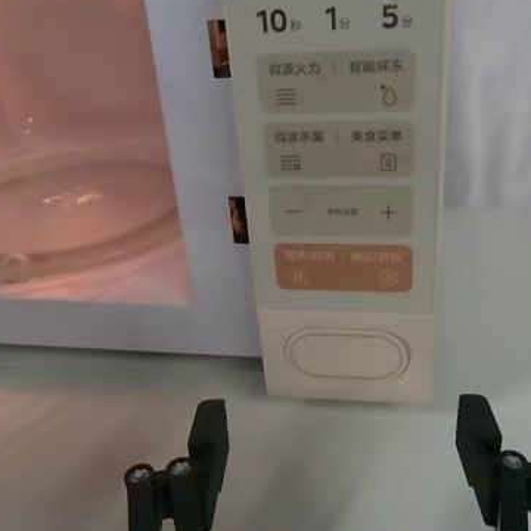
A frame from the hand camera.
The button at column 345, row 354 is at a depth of 26.7 cm.
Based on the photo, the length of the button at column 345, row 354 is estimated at 5.7 cm.
